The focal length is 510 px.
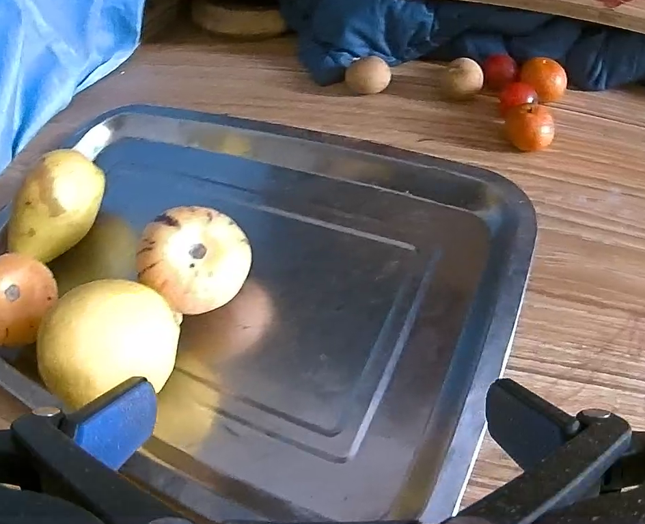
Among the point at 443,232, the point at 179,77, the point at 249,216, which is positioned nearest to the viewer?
the point at 443,232

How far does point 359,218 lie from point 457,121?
3.92 inches

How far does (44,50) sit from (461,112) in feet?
1.083

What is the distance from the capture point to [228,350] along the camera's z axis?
0.733 feet

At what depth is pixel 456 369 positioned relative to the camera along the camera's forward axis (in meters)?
0.202

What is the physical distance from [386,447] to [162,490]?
88mm

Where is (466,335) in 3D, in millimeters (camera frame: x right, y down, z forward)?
(61, 31, 212)

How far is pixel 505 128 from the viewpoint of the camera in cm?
27.8

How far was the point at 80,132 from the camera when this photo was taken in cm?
32.5

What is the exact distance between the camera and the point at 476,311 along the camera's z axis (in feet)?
0.711

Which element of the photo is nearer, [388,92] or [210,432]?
[210,432]

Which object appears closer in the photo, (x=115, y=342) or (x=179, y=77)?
(x=115, y=342)

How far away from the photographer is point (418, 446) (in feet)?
0.611

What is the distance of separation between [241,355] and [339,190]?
4.17 inches

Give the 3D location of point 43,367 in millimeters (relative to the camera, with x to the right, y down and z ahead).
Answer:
(-118, 45, 190)

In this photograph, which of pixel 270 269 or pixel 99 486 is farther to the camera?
pixel 270 269

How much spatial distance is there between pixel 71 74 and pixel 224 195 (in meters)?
0.211

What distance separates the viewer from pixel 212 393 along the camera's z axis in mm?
211

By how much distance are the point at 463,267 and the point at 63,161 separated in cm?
21.6

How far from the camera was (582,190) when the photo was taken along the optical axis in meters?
0.255

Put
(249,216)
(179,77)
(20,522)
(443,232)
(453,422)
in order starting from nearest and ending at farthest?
1. (20,522)
2. (453,422)
3. (443,232)
4. (249,216)
5. (179,77)

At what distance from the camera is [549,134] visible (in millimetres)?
263

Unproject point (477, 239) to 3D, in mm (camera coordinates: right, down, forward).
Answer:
(75, -11, 242)
